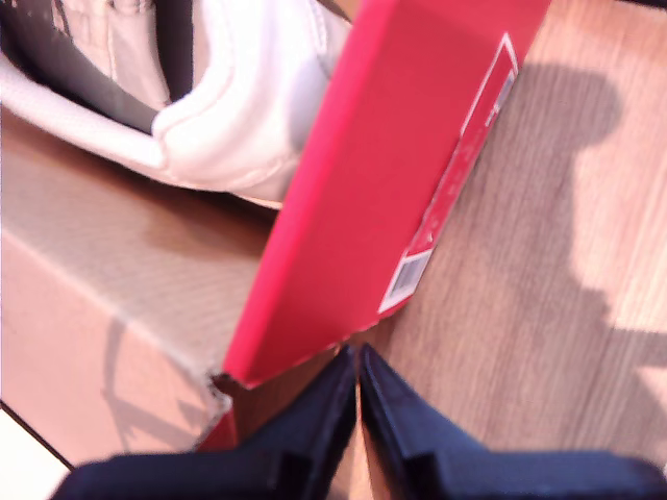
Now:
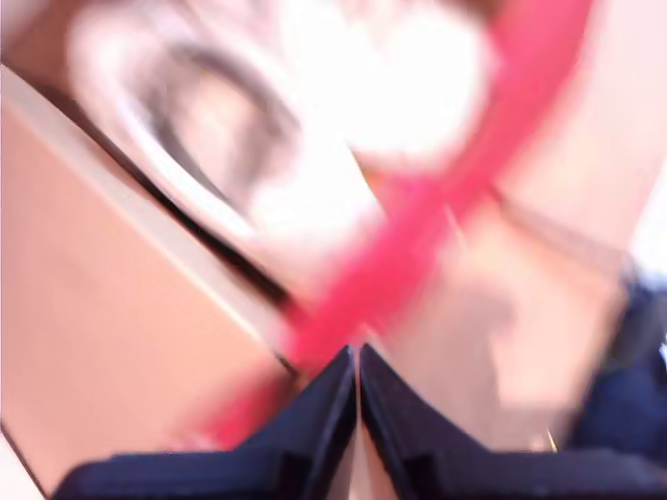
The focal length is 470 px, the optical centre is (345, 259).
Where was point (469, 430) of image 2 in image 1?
[591, 363]
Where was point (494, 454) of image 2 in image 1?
on the gripper
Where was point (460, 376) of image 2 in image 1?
[564, 292]
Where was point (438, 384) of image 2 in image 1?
[533, 309]
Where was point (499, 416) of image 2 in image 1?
[635, 336]
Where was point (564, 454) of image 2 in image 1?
on the gripper
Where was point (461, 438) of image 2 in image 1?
on the gripper
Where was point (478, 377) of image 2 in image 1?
[593, 288]
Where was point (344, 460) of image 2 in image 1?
on the gripper
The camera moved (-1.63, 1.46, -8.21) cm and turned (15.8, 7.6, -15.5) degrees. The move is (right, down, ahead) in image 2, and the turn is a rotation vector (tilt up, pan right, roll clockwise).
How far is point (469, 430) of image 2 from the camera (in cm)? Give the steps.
Match in image 1: (591, 363)
Lens distortion: small
With the camera's turn undone = (591, 363) rotated by (-15.8, -7.6, 15.5) degrees = (485, 561)
Shift in y = 561 - 430 = 131 px
Pixels from centre = 561 - 259 = 302 px
Depth = (focal length * move down - pixels from centre * move ahead) / shift = (470 * 1.46 - 302 * (-8.21)) / 131 = (686.2 - (-2479.42)) / 131 = 3165.62 / 131 = 24.2 cm
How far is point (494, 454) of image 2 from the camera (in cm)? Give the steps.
Match in image 1: it moves with the camera, so can't triangulate
Depth by eye ≈ 5.7 cm
